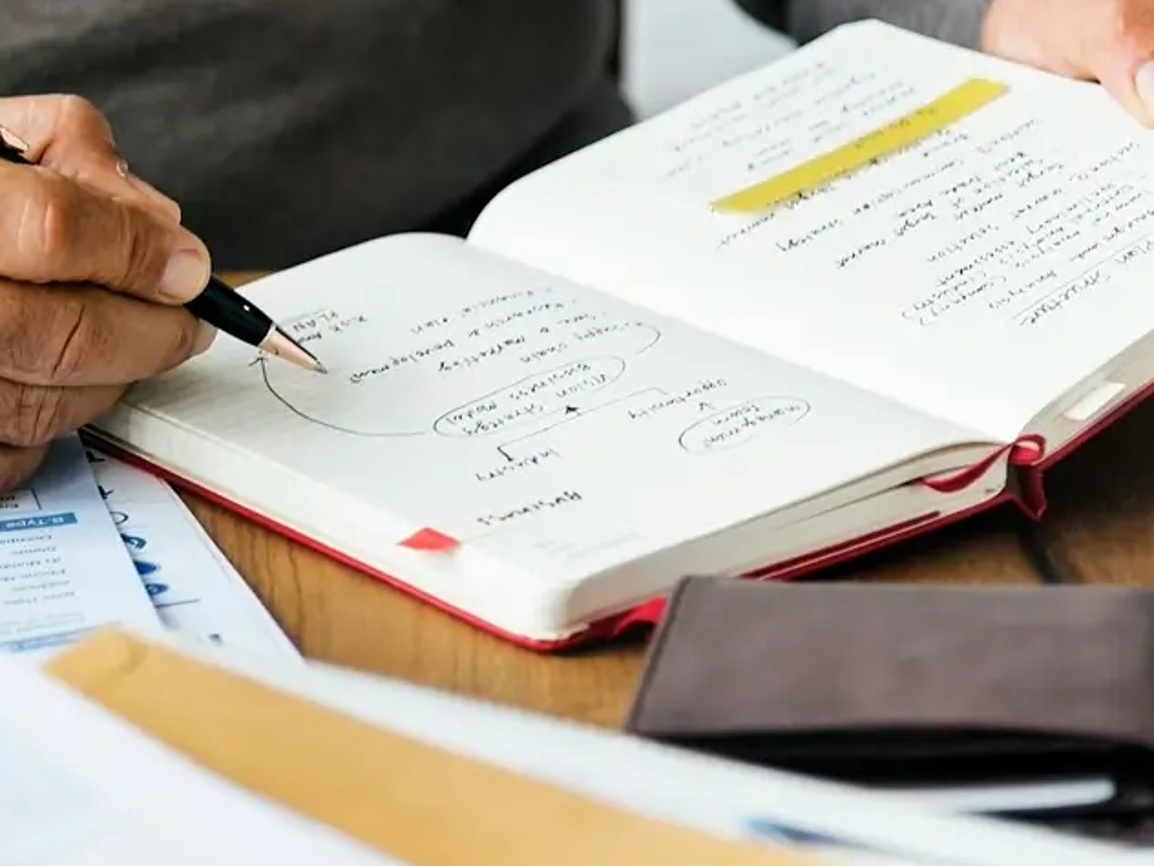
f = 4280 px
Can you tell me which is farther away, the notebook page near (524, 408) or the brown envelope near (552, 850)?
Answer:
Comparing the notebook page near (524, 408) with the brown envelope near (552, 850), the object at greater depth is the notebook page.
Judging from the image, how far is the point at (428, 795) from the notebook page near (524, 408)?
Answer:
In the real scene, the point at (428, 795) and the notebook page near (524, 408) are separated by 22.8 centimetres, point to point.
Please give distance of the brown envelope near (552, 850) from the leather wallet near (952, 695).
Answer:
The direct distance between the brown envelope near (552, 850) and the leather wallet near (952, 695) works out to 9.9 centimetres.
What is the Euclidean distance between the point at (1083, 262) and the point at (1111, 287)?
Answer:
A string stretched from the point at (1083, 262) to the point at (1111, 287) would measure 1.8 centimetres.
